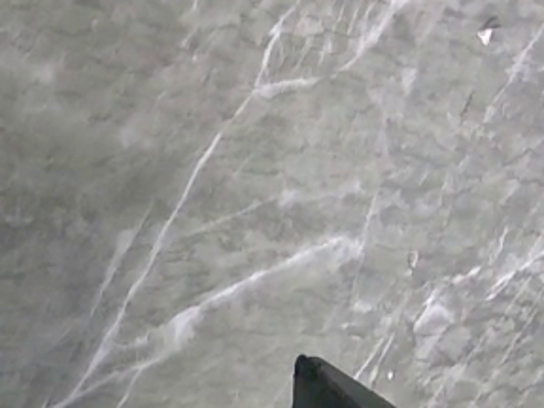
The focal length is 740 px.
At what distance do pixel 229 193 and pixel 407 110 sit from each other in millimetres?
92

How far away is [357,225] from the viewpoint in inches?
13.00

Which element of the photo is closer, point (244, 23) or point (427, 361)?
point (244, 23)

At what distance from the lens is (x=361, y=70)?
31.6cm

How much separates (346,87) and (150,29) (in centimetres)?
9.1

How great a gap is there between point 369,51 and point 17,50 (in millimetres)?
146

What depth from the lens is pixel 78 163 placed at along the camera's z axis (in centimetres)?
25.0

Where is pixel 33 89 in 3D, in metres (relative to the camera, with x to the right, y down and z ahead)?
(-0.078, -0.038, 0.237)

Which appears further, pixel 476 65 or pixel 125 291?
pixel 476 65

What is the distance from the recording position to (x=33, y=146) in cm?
24.0

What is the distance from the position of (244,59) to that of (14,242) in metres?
0.109

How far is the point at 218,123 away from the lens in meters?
0.281

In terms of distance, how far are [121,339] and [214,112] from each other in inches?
3.59

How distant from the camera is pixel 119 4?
0.821ft

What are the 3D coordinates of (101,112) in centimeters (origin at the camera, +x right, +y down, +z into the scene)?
(-5.9, -3.2, 25.2)

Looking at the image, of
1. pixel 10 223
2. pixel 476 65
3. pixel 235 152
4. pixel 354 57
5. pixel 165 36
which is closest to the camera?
pixel 10 223

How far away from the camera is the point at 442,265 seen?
1.199 ft

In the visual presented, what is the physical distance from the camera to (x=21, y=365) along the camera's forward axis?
0.249m

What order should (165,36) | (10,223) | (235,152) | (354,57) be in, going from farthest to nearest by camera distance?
1. (354,57)
2. (235,152)
3. (165,36)
4. (10,223)

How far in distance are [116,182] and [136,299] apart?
0.149 ft

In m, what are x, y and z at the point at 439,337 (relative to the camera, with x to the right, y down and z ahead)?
(0.080, 0.065, 0.374)

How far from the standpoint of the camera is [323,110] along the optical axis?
0.308 meters
